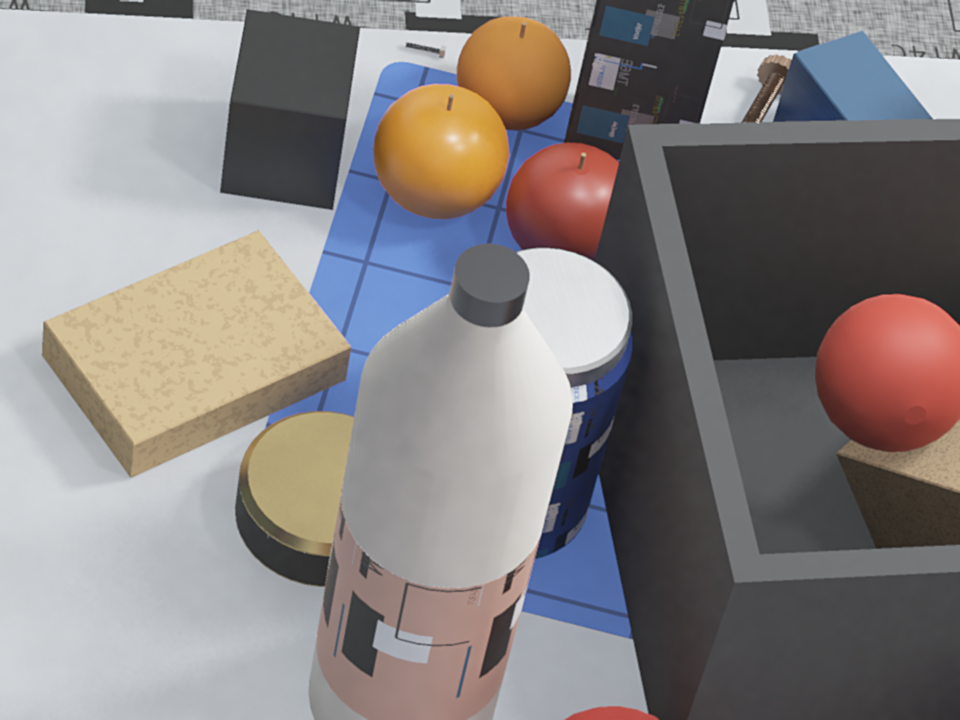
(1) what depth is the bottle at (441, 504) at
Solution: 4.3 feet.
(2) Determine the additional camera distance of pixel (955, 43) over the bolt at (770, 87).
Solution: 3.3 feet.
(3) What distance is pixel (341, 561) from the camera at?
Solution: 4.6 feet.
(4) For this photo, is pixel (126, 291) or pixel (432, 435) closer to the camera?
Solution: Pixel (432, 435).
